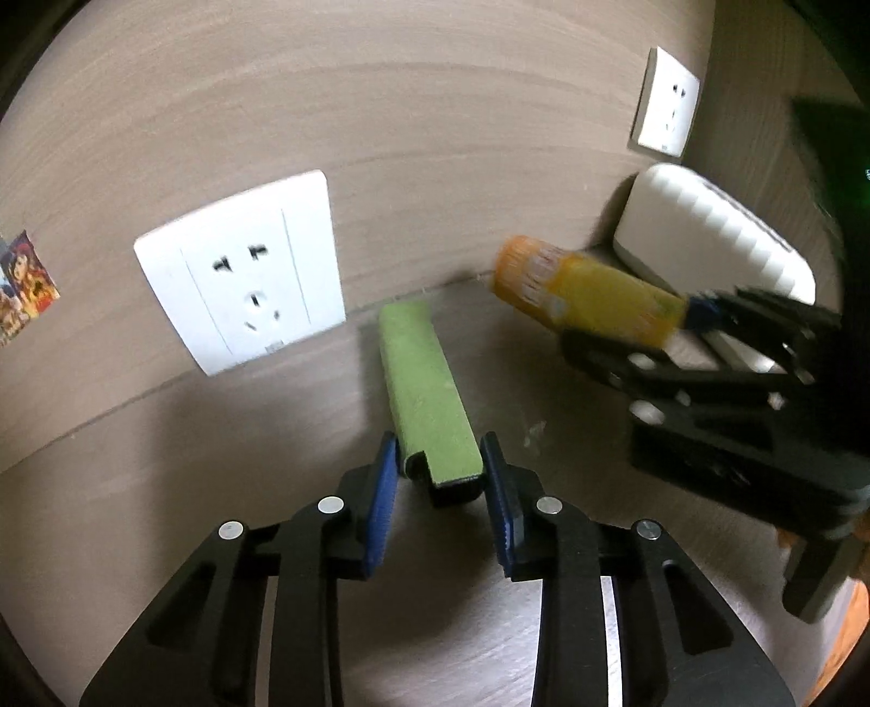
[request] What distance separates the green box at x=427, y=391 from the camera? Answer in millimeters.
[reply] Around 125 mm.
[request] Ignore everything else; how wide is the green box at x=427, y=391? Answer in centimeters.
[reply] Around 2.6 cm.
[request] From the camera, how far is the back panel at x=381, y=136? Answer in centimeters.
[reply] Around 11.6 cm.
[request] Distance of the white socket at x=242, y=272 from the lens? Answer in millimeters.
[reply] Around 122 mm.
